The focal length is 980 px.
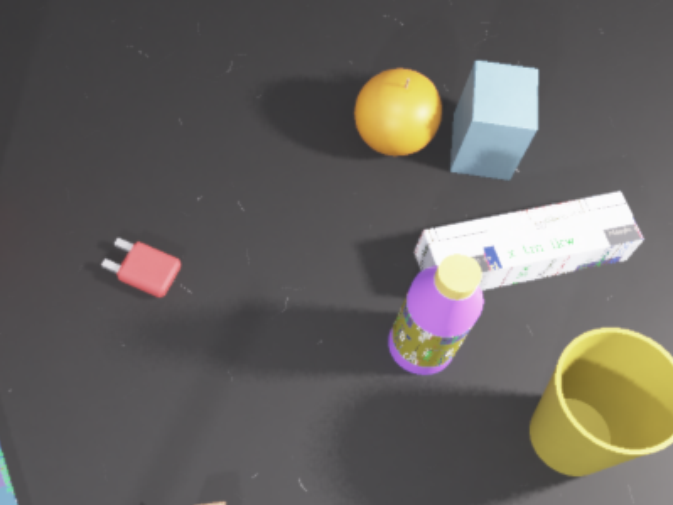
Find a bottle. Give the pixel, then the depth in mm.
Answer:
[437,314], 703 mm

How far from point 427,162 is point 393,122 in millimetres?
70

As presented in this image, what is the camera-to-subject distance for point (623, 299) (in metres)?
0.84

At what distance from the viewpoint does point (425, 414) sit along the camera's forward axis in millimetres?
767

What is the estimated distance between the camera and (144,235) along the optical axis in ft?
2.65

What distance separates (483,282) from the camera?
2.669 feet

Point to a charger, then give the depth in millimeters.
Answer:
(144, 267), 780 millimeters

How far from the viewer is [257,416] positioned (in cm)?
74.6

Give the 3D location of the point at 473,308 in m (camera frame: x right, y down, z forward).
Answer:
(0.096, 0.040, 0.707)

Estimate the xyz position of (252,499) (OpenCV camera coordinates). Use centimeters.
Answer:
(-6.2, 18.3, 71.5)

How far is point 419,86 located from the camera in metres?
0.84

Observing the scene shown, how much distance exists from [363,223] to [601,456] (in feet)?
0.91

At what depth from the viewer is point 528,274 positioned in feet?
2.71

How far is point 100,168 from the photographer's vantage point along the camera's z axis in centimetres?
83.5
